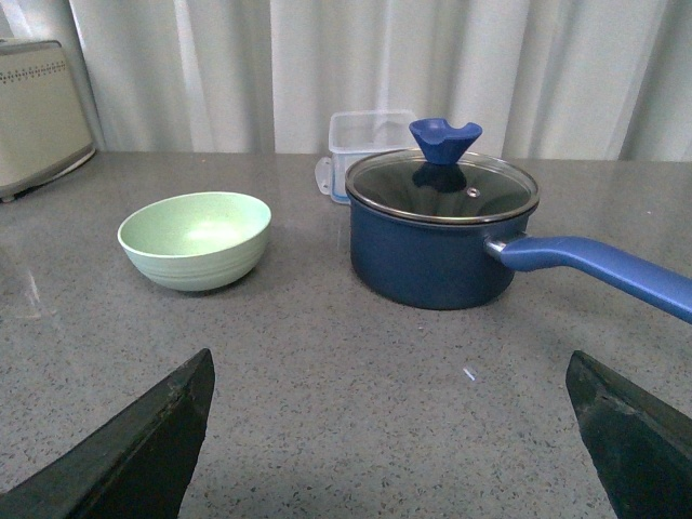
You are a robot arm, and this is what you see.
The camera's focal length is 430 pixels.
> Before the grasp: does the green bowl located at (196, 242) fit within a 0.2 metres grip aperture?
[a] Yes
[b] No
[a] Yes
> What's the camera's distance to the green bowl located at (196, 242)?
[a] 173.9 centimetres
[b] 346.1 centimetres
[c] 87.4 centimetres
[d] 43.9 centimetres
[d] 43.9 centimetres
